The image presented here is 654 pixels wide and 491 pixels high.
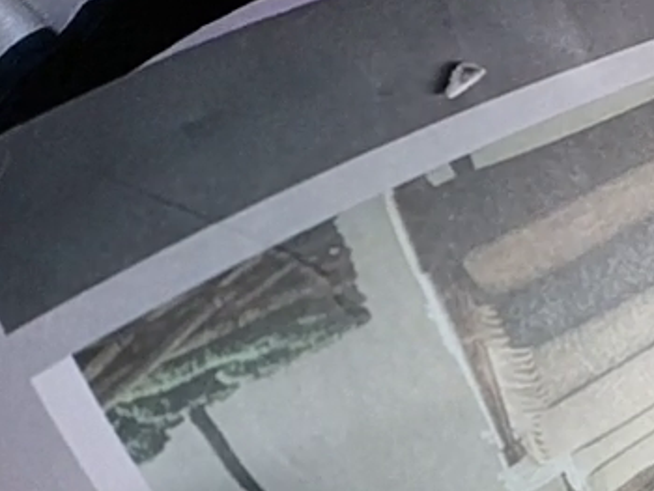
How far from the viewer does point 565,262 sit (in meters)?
0.079

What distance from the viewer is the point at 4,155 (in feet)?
0.192

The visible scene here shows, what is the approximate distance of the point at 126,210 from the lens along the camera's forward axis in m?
0.063

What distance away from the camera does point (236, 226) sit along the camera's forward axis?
66 millimetres

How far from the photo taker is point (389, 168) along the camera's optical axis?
7.2 centimetres

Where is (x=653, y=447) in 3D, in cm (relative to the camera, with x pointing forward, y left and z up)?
(8.5, -5.0, -3.0)

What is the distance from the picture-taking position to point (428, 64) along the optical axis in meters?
0.072

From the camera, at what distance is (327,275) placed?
69 millimetres

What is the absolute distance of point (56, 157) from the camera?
6.0 cm

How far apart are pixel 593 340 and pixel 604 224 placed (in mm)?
16

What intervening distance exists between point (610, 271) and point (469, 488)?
0.035 metres

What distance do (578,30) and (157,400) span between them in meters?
0.069

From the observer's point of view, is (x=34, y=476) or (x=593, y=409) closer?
(x=34, y=476)

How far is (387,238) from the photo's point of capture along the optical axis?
0.072 metres

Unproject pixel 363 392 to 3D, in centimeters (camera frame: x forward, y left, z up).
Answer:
(7.1, -0.4, -1.7)

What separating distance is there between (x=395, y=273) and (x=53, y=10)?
67 millimetres

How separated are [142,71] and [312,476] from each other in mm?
47

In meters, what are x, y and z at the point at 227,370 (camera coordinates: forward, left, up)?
(0.065, 0.010, -0.013)

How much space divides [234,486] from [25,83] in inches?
2.67

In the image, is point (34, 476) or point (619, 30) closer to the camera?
point (34, 476)
